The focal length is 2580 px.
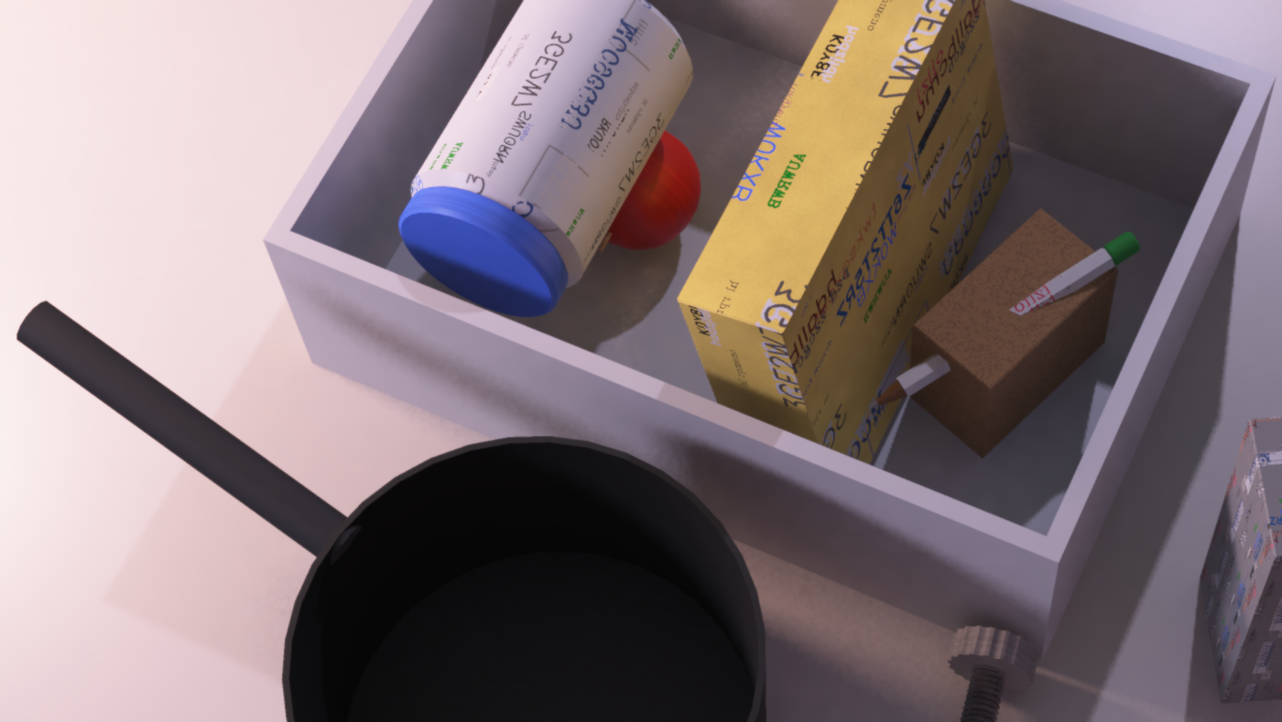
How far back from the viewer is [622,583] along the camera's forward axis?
46.91 inches

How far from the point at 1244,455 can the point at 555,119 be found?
1.087 feet

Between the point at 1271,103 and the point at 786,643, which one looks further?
the point at 1271,103

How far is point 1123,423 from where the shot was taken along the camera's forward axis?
1.09 meters

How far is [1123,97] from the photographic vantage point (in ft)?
3.97

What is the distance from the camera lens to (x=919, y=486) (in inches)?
42.38

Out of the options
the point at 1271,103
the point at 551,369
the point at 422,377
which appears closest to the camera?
the point at 551,369

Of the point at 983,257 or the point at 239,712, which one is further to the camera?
the point at 983,257

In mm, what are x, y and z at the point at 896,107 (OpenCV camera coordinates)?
(109, -108, 1103)

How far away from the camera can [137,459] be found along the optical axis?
4.081ft

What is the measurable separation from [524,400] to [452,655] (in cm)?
12.1

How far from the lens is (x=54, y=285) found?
50.89 inches

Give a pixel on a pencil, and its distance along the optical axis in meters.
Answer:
[1025, 306], 1.162 meters

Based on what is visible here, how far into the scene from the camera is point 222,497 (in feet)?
4.04

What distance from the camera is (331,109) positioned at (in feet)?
4.36

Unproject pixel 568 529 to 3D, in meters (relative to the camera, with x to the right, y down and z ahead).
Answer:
(-0.033, 0.077, 1.179)

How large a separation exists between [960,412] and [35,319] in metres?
0.42

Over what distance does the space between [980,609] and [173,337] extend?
1.384 feet
